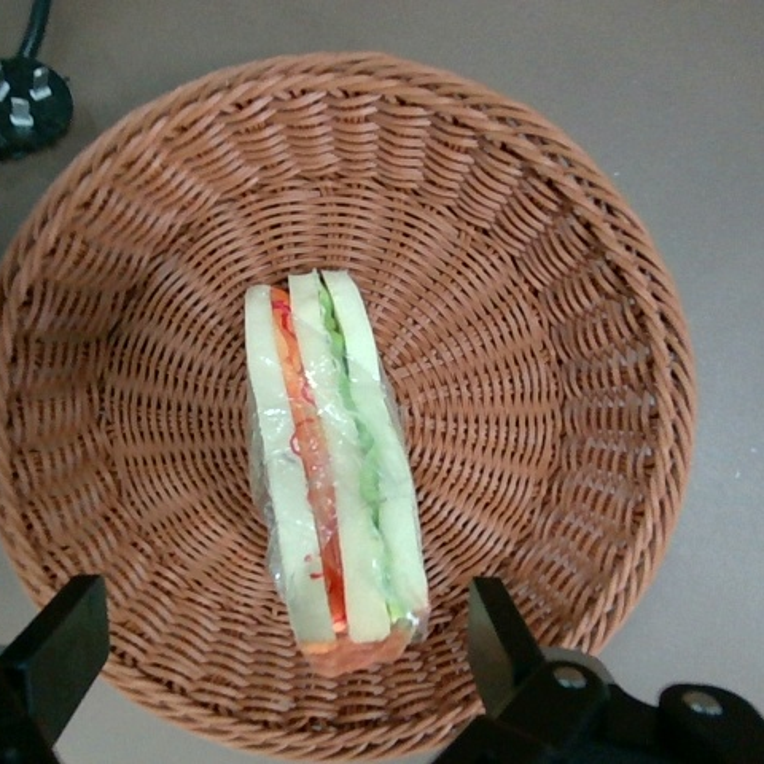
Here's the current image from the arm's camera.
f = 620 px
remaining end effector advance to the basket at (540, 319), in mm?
131
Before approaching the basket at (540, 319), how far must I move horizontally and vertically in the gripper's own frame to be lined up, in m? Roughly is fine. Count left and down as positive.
(-0.11, -0.06)
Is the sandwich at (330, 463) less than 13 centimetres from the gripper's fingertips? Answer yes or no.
Yes
